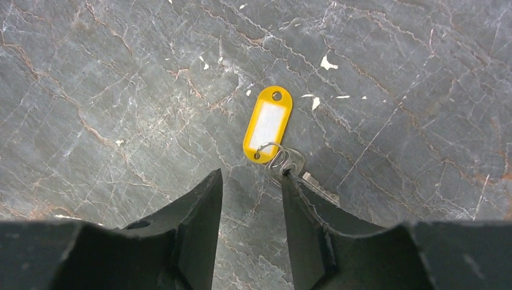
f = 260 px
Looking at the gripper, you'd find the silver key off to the right in this shot.
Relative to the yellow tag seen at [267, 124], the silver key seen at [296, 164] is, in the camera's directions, 18 mm right, 25 mm down and 2 mm forward.
